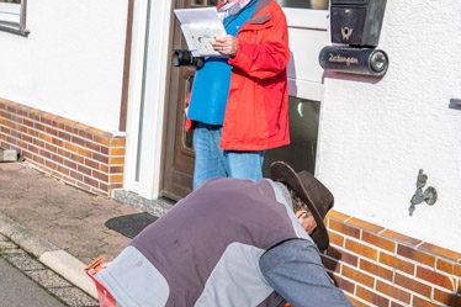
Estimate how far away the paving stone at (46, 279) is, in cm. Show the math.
Edges: (27, 271), (70, 285)
Actual size ≈ 27.8 cm
Size in pixels = sqrt((70 - 27)^2 + (285 - 271)^2) = 45 px
Focal length ≈ 1070 px
Depth = focal length * actual size / size in pixels = 1070 * 27.8 / 45 = 661.0 cm
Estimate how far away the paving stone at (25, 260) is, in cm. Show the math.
Edges: (1, 253), (44, 269)
Actual size ≈ 30.1 cm
Size in pixels = sqrt((44 - 1)^2 + (269 - 253)^2) = 46 px
Depth = focal length * actual size / size in pixels = 1070 * 30.1 / 46 = 700.2 cm
